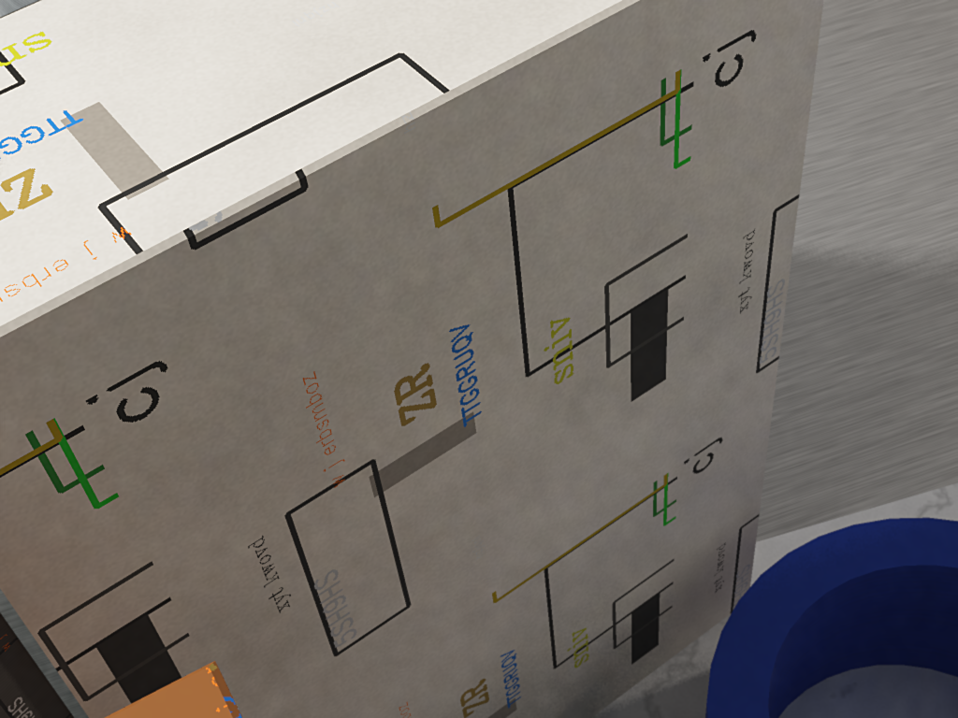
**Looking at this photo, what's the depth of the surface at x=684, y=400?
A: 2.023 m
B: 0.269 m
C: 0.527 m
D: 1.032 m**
B

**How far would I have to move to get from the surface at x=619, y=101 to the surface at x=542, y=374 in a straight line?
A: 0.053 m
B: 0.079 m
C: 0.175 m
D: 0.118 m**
A

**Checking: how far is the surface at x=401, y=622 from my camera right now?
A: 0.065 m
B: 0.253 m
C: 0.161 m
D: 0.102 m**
B

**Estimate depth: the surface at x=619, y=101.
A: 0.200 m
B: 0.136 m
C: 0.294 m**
A

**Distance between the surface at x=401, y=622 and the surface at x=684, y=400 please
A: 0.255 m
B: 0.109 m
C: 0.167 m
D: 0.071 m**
D

